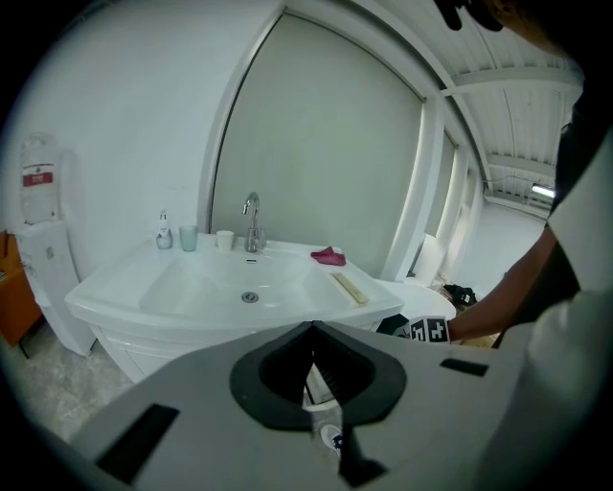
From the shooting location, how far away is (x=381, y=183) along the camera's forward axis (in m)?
1.057

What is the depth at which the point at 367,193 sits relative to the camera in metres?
1.034

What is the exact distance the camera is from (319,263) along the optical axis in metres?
0.731

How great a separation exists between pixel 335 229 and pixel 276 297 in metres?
0.658

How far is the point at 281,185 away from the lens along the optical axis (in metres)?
0.785

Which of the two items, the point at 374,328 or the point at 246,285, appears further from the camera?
the point at 246,285

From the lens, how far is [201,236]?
1.833ft

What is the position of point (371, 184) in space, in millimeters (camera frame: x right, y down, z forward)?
(476, -495, 1021)

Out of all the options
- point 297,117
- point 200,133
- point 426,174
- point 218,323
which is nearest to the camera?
point 218,323

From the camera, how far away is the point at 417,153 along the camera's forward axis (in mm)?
1098

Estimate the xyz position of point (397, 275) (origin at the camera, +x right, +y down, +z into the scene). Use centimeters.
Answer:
(87.4, 27.6, 131.1)

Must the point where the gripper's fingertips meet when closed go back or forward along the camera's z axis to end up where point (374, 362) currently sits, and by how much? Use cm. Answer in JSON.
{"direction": "back", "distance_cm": 6.0}

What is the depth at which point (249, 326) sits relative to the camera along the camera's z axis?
0.254 m

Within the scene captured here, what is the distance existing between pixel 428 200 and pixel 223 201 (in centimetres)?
168.3

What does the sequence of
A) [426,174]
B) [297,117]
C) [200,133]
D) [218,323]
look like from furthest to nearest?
[426,174] > [297,117] > [200,133] > [218,323]

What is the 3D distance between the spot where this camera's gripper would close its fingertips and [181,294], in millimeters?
532

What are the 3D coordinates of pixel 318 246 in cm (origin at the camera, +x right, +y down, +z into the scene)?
(4.9, -0.7, 82.1)

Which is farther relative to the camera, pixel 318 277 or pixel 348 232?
pixel 348 232

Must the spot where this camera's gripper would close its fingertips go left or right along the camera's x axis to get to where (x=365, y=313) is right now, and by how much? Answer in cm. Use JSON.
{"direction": "right", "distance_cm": 15.4}

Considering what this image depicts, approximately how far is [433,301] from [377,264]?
670 millimetres

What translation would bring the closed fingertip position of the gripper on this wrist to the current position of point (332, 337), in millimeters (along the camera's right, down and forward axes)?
(6, 1, -30)

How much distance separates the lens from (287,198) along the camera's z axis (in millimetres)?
828

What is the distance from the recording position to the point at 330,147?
0.807m

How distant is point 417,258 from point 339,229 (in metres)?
1.757

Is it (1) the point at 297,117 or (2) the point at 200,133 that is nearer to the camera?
(2) the point at 200,133

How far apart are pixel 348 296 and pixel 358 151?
3.181 feet

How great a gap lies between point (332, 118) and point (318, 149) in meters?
0.246
